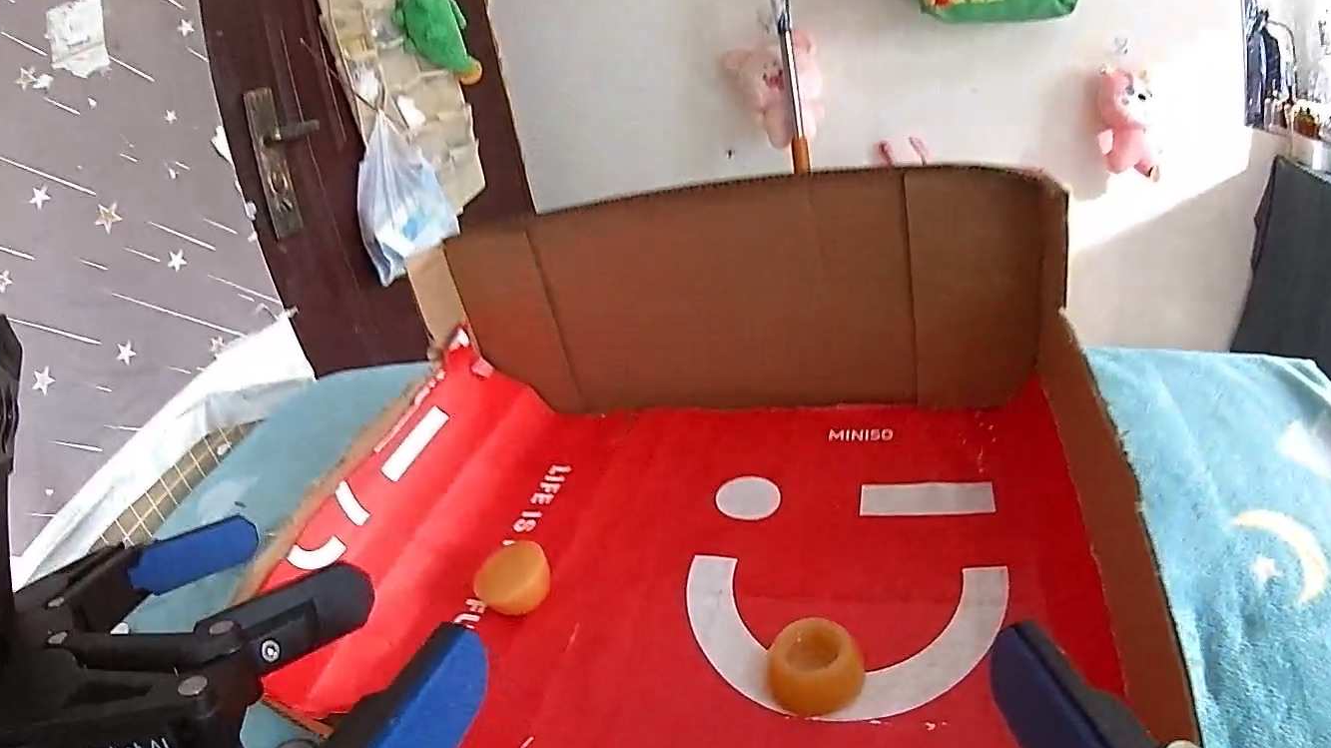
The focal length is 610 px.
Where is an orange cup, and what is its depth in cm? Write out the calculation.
Pixel: (816, 668)
Edge pixels: (766, 667), (864, 667)
Size in pixels = 864 - 766 = 98 px
Actual size ≈ 3.5 cm
Depth = focal length · actual size / size in pixels = 610 · 3.5 / 98 = 21.8 cm
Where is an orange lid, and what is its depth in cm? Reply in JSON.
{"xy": [513, 578], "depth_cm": 26.0}
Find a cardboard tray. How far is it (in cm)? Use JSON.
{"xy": [1115, 458], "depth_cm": 17.9}
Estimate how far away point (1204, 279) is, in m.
1.129
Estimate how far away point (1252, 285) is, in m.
1.087
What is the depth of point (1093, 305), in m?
1.264
